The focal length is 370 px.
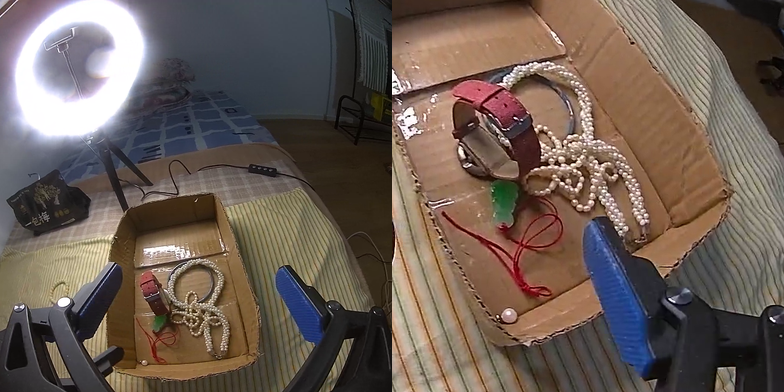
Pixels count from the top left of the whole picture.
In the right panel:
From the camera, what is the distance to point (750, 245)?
12.00 inches

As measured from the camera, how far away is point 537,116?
0.26 m

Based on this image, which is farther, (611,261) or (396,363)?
(396,363)

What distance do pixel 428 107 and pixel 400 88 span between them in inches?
0.96

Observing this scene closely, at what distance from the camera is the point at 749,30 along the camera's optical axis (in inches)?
50.37

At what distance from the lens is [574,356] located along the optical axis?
8.29 inches

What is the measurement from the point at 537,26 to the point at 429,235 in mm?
203

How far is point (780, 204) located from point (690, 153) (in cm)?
17.3

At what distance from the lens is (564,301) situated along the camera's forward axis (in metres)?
0.21

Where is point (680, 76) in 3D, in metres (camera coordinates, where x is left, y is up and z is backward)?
(-0.097, 0.114, -0.353)

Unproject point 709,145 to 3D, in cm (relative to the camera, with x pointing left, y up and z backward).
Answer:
(-8.2, 3.0, -23.7)

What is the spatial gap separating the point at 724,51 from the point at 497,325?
1198 mm

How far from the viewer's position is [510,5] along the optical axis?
293 mm

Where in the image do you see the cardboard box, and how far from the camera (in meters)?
(676, 103), 0.244 meters

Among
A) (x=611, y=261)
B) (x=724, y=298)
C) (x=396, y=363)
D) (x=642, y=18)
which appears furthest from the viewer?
(x=642, y=18)

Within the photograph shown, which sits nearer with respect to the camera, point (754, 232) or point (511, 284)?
point (511, 284)

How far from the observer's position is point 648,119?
26.5 centimetres

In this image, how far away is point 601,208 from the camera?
248 mm
